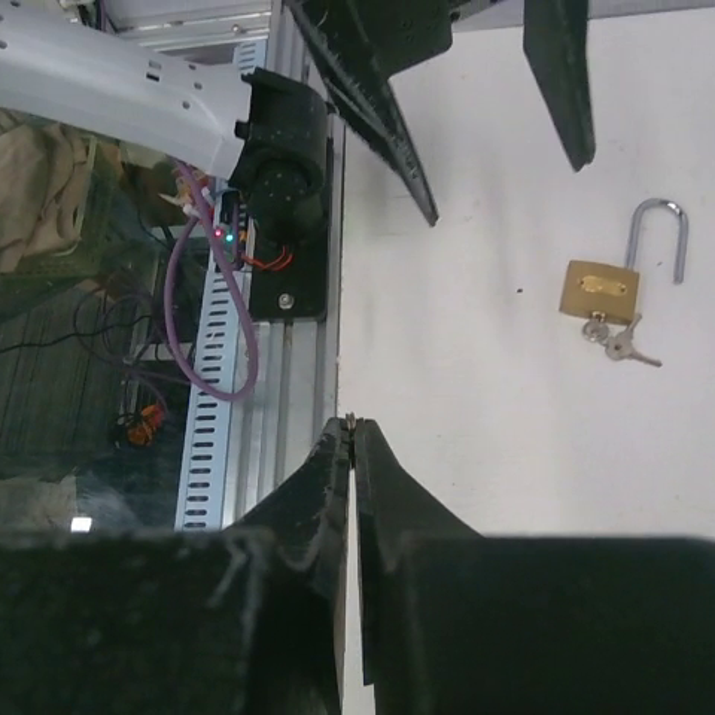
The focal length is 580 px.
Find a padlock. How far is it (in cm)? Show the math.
Position in the image: (601, 291)
Opposite edges: (565, 286), (637, 298)
Span in the image = sqrt((637 - 565)^2 + (298 - 286)^2) = 73 px
True span: about 5.6 cm
Depth = focal length * true span / span in the image = 580 * 5.6 / 73 = 44.5 cm
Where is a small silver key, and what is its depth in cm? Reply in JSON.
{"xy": [620, 349], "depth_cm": 46.1}
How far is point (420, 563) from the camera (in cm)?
3.5
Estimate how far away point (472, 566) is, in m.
0.033
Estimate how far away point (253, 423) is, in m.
0.482
